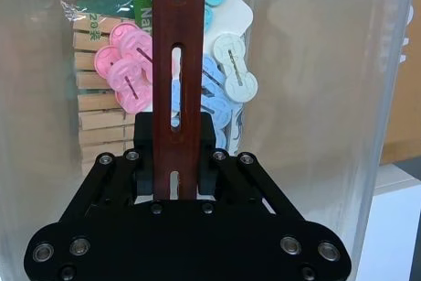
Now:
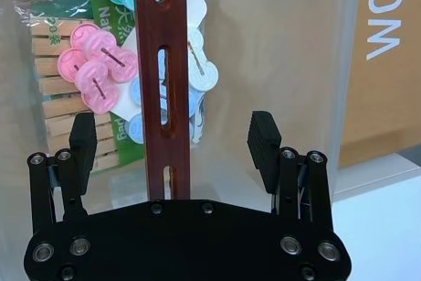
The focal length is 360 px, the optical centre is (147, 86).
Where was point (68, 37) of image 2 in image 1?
[108, 35]
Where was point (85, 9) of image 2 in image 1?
[127, 8]
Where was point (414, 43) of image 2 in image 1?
[417, 62]
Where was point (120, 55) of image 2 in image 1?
hidden
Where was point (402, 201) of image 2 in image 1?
[396, 209]
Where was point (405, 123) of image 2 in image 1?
[402, 136]
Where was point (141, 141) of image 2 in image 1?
hidden
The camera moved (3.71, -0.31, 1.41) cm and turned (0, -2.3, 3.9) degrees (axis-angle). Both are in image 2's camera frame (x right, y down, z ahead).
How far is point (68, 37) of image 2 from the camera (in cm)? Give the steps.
Match in image 1: (108, 35)
Lens distortion: small
Corrected for the turn = (108, 35) rotated by (0, 2.3, -3.9) degrees = (119, 37)
Parallax in x = 119 - 68 = 51 px
Pixels from centre = 119 - 147 = -28 px
Depth = (focal length · move right - pixels from centre · move ahead) / parallax = (360 · 3.71 - (-28) · 1.41) / 51 = (1335.6 - (-39.48)) / 51 = 1375.08 / 51 = 27.0 cm
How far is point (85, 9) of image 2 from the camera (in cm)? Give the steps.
Match in image 1: (127, 8)
Lens distortion: small
Corrected for the turn = (127, 8) rotated by (0, 2.3, -3.9) degrees = (136, 9)
Parallax in x = 136 - 85 = 51 px
Pixels from centre = 136 - 147 = -11 px
Depth = (focal length · move right - pixels from centre · move ahead) / parallax = (360 · 3.71 - (-11) · 1.41) / 51 = (1335.6 - (-15.51)) / 51 = 1351.11 / 51 = 26.5 cm
